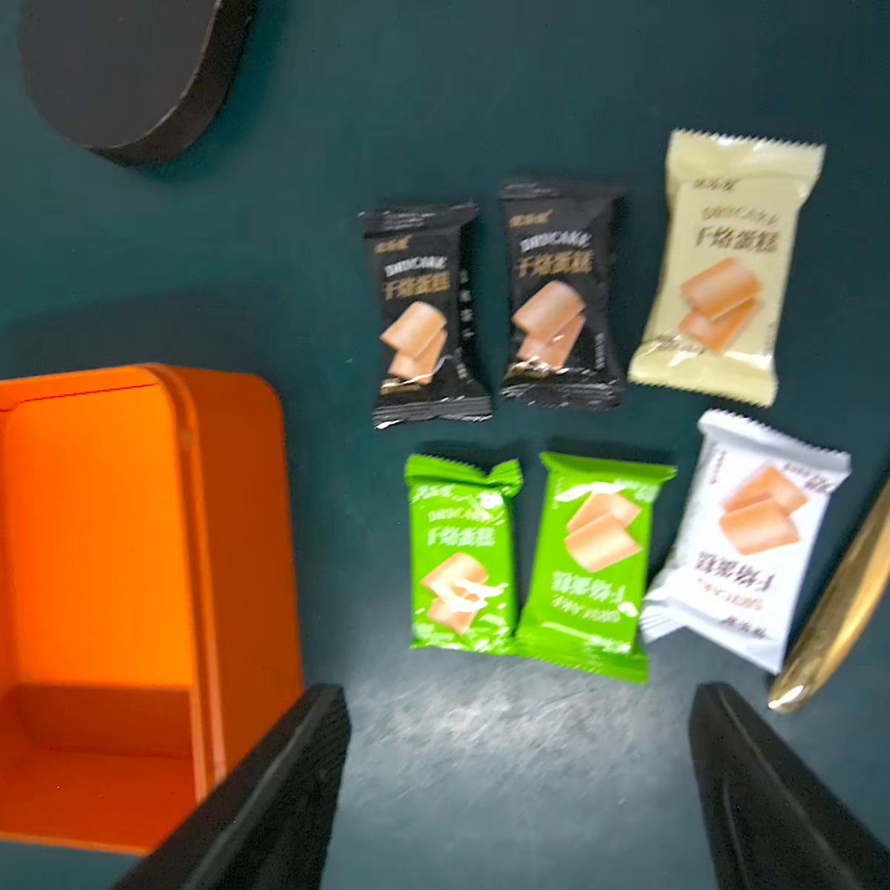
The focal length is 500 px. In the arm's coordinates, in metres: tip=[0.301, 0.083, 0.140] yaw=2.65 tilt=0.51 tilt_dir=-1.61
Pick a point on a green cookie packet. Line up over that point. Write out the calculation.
Green cookie packet: at (588, 579)
Where the gripper would land: (579, 571)
Offset right in the picture ≈ 0.004 m
Offset up in the picture ≈ -0.003 m
Picture right, in the arm's axes = (cos(yaw), sin(yaw)) = (cos(2.65), sin(2.65)) = (-0.882, 0.472)
Picture up, in the arm's axes = (-sin(yaw), cos(yaw)) = (-0.472, -0.882)
Move = offset right × picture right + offset up × picture up = 0.004 × (-0.882, 0.472) + (-0.003) × (-0.472, -0.882) = (-0.002, 0.005) m
Goal = tip + move = (0.301, 0.083) + (-0.002, 0.005) = (0.299, 0.088) m
Distance to move = √((-0.002)² + 0.005²) = 0.005 m
Lined up already (within 0.02 m)? 0.005 < 0.02, so yes
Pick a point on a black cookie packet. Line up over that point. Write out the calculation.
Black cookie packet: at (414, 239)
Where the gripper would land: (579, 571)
Offset right in the picture ≈ -0.071 m
Offset up in the picture ≈ 0.131 m
Picture right, in the arm's axes = (cos(yaw), sin(yaw)) = (cos(2.65), sin(2.65)) = (-0.882, 0.472)
Picture up, in the arm's axes = (-sin(yaw), cos(yaw)) = (-0.472, -0.882)
Move = offset right × picture right + offset up × picture up = -0.071 × (-0.882, 0.472) + 0.131 × (-0.472, -0.882) = (0.001, -0.149) m
Goal = tip + move = (0.301, 0.083) + (0.001, -0.149) = (0.302, -0.066) m
Distance to move = √(0.001² + (-0.149)²) = 0.149 m
Lined up already (within 0.02 m)? 0.149 ≥ 0.02, so no
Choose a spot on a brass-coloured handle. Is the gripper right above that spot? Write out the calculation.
Brass-coloured handle: at (840, 616)
Where the gripper would land: (579, 571)
Offset right in the picture ≈ 0.098 m
Offset up in the picture ≈ -0.013 m
Picture right, in the arm's axes = (cos(yaw), sin(yaw)) = (cos(2.65), sin(2.65)) = (-0.882, 0.472)
Picture up, in the arm's axes = (-sin(yaw), cos(yaw)) = (-0.472, -0.882)
Move = offset right × picture right + offset up × picture up = 0.098 × (-0.882, 0.472) + (-0.013) × (-0.472, -0.882) = (-0.080, 0.058) m
Goal = tip + move = (0.301, 0.083) + (-0.080, 0.058) = (0.221, 0.141) m
Distance to move = √((-0.080)² + 0.058²) = 0.099 m
Lined up (within 0.02 m)? 0.099 ≥ 0.02, so no
